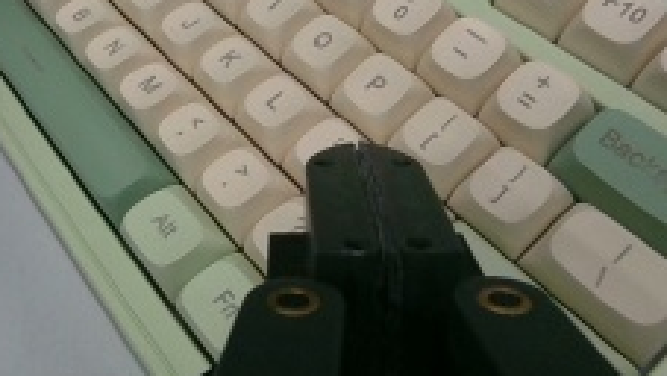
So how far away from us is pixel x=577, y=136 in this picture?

0.127 metres.

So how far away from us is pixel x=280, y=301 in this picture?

0.070 metres.

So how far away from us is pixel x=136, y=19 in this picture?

0.173 metres.

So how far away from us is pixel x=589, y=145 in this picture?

0.125 metres.

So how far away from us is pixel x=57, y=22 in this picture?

0.173 metres.

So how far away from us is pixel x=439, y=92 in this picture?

0.144 metres.

